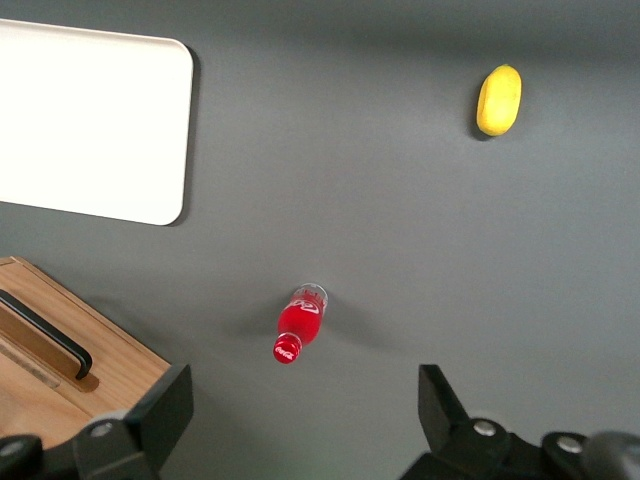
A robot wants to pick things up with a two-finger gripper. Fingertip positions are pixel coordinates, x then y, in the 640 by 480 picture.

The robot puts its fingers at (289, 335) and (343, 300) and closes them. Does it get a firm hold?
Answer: No

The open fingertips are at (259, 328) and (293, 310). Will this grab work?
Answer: No

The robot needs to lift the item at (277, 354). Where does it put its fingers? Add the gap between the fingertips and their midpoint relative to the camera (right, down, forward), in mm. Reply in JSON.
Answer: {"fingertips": [[270, 332], [310, 349]], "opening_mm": 50, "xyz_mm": [-39, 114, 438]}

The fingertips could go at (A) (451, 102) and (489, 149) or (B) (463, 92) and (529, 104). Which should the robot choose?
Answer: B

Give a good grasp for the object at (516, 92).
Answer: [[463, 107], [525, 103]]

